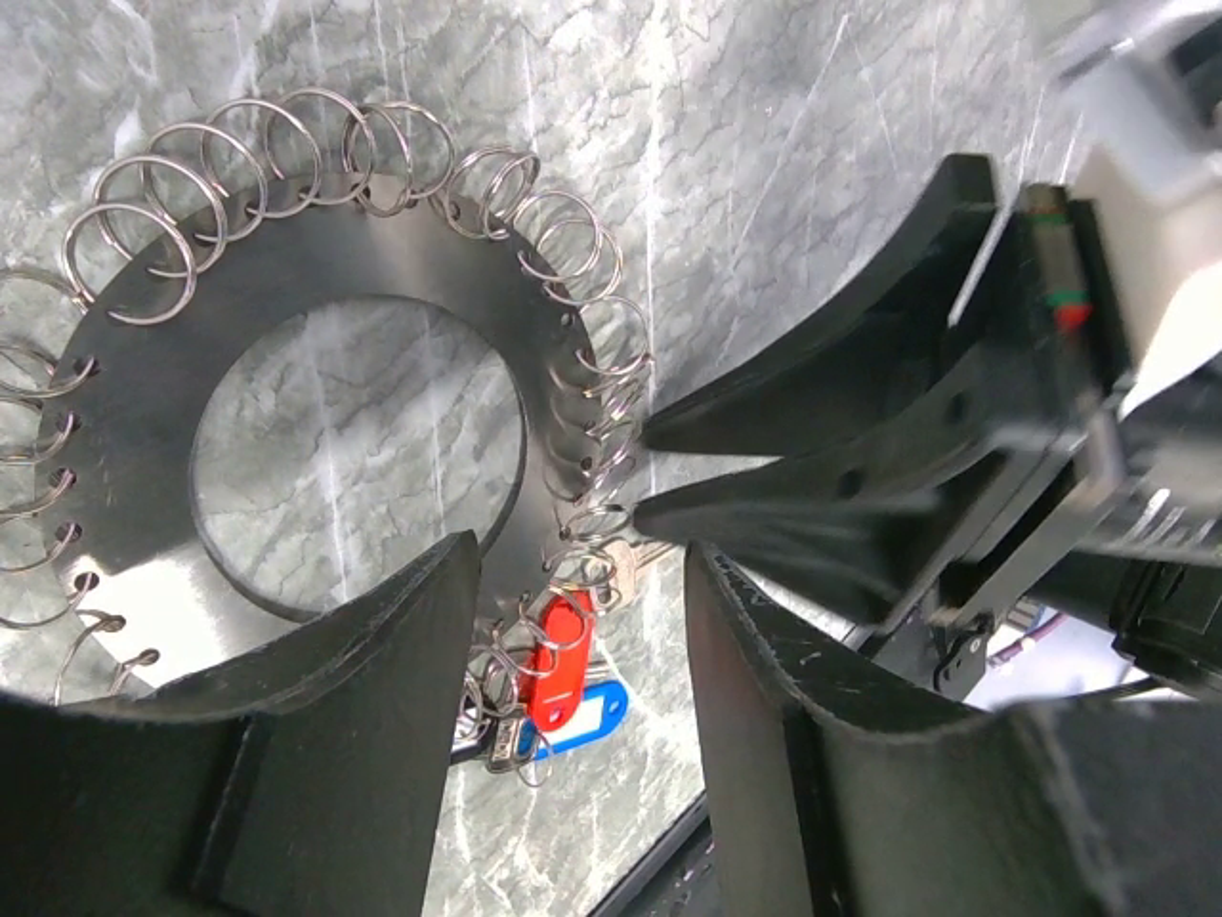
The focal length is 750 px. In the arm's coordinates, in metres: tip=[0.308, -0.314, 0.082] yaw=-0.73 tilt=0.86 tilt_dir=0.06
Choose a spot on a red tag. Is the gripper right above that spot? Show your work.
Red tag: pixel (554, 698)
Where the gripper would land: (425, 466)
Offset right in the image ≈ 0.039 m
Offset up in the image ≈ -0.089 m
Image right, in the arm's axes = (cos(yaw), sin(yaw)) = (cos(-0.73), sin(-0.73)) = (0.745, -0.667)
Image up, in the arm's axes = (-sin(yaw), cos(yaw)) = (0.667, 0.745)
Move = offset right × image right + offset up × image up = 0.039 × (0.745, -0.667) + (-0.089) × (0.667, 0.745) = (-0.030, -0.092) m
Target = tip + move = (0.308, -0.314) + (-0.030, -0.092) = (0.278, -0.406) m
Length of the move = √((-0.030)² + (-0.092)²) = 0.097 m
Lined up (within 0.02 m)? 0.097 ≥ 0.02, so no
